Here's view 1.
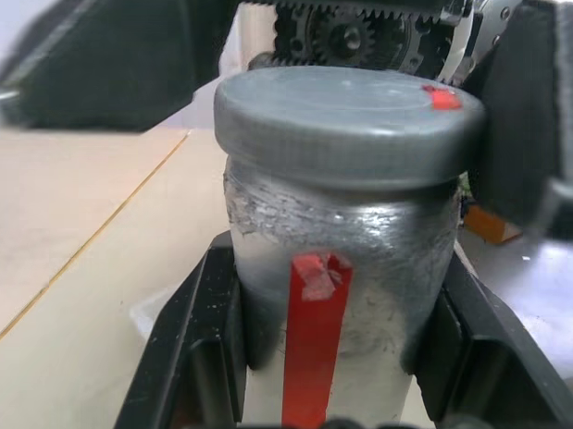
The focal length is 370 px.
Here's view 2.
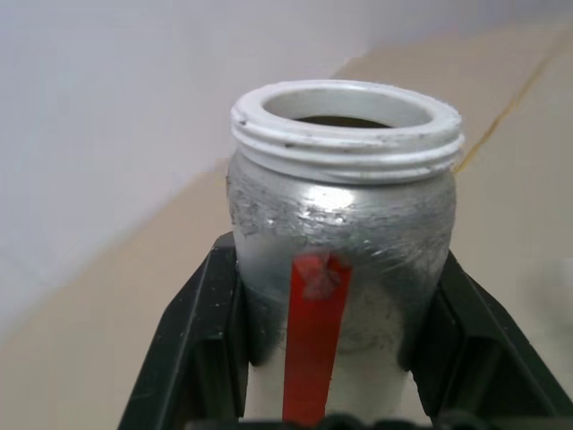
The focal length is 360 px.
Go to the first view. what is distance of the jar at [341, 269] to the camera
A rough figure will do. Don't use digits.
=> six centimetres
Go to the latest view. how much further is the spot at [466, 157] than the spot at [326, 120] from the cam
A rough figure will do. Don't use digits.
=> twenty-four centimetres
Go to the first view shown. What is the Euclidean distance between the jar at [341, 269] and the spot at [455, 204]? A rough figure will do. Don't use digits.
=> two centimetres
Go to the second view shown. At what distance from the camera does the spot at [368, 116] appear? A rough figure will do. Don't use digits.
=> seven centimetres
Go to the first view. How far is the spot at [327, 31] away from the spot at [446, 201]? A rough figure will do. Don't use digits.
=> six centimetres
